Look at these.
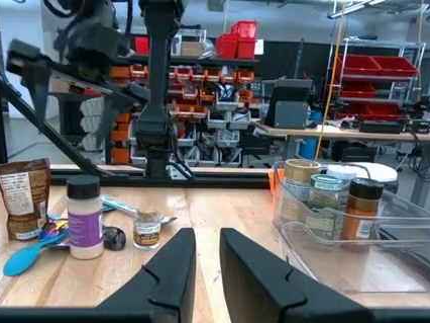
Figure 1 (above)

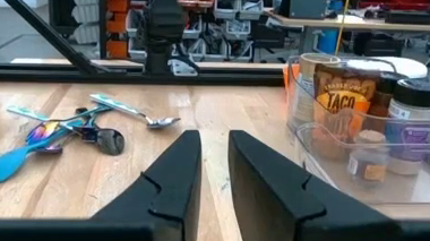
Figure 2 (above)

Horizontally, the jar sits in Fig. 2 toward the right.
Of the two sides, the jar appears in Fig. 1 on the left.
